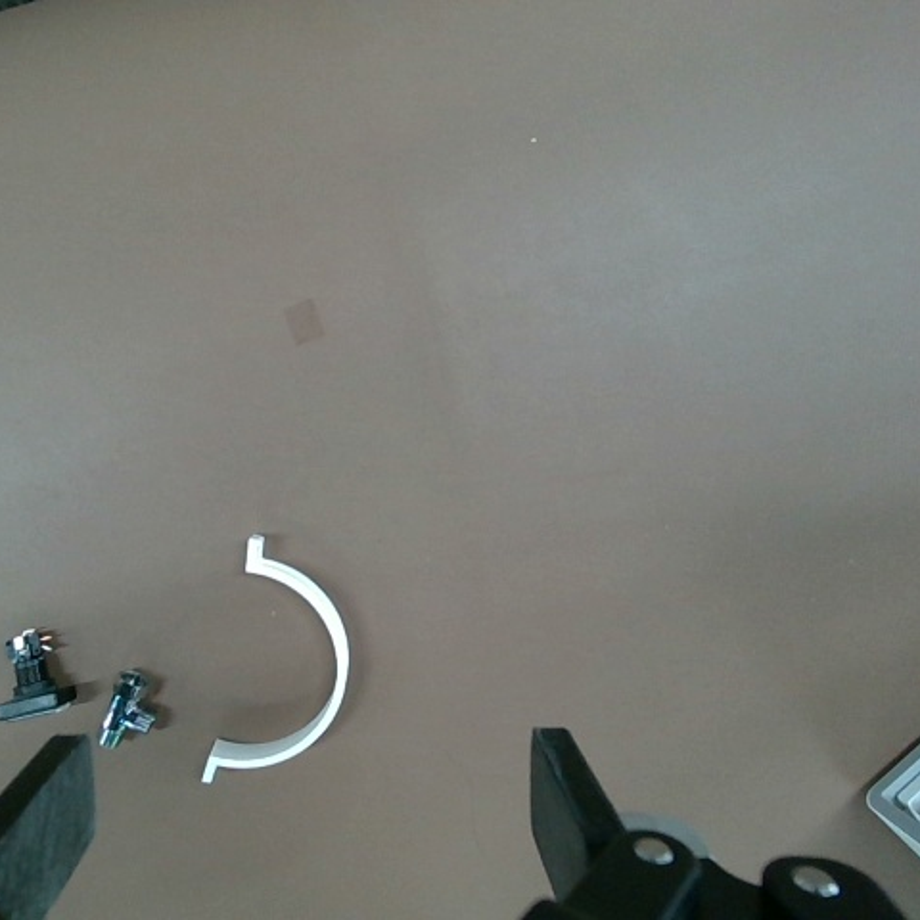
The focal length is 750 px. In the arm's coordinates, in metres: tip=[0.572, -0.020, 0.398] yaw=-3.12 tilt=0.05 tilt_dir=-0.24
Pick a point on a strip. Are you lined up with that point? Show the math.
Strip: pixel (342, 664)
Spot straight below the gripper: (375, 508)
Gap right in the image: about -0.028 m
Gap up in the image: about -0.117 m
Image right, in the arm's axes = (cos(yaw), sin(yaw)) = (cos(-3.12), sin(-3.12)) = (-1.000, -0.022)
Image up, in the arm's axes = (-sin(yaw), cos(yaw)) = (0.022, -1.000)
Move = gap right * image right + gap up * image up = -0.028 * (-1.000, -0.022) + (-0.117) * (0.022, -1.000) = (0.025, 0.118) m
Target = tip + move = (0.572, -0.020) + (0.025, 0.118) = (0.597, 0.098) m
Length of the move = sqrt(0.025^2 + 0.118^2) = 0.121 m
Lined up (within 0.02 m)? 0.121 >= 0.02, so no
